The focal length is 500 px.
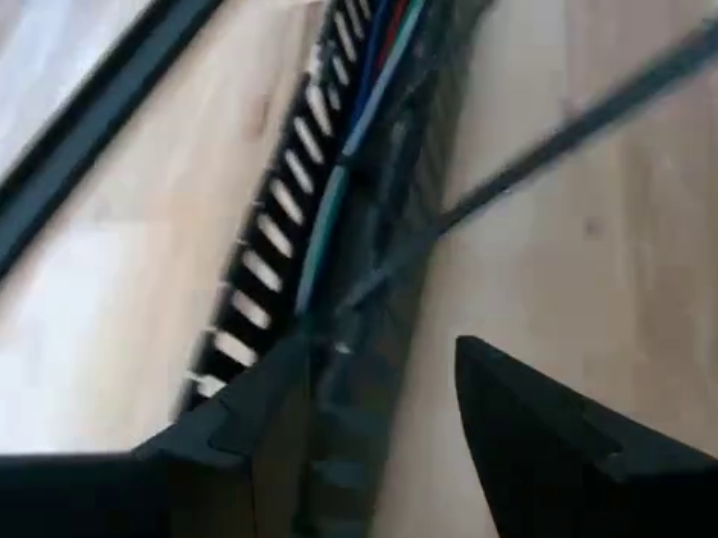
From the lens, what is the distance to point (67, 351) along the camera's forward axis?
0.214 metres

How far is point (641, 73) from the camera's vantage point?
0.636 feet

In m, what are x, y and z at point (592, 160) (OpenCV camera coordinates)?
(0.085, -0.040, 0.183)

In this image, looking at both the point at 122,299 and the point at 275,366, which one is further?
the point at 122,299

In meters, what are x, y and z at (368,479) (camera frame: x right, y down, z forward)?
(0.003, 0.064, 0.149)

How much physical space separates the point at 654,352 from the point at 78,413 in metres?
0.211

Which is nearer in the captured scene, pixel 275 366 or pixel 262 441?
pixel 262 441

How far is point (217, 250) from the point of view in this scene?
8.52 inches

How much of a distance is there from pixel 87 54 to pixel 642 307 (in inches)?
14.44

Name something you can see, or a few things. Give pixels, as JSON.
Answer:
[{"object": "cables", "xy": [362, 102]}]

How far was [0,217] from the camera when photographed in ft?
0.889

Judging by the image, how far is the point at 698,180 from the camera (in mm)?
168

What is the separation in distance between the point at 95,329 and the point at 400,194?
0.482 feet

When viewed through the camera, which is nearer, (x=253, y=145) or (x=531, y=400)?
(x=531, y=400)

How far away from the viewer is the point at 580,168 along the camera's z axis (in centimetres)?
18.3

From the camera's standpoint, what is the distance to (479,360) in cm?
9.2

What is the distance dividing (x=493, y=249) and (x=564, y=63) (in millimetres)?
92

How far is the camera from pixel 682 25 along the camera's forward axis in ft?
0.654
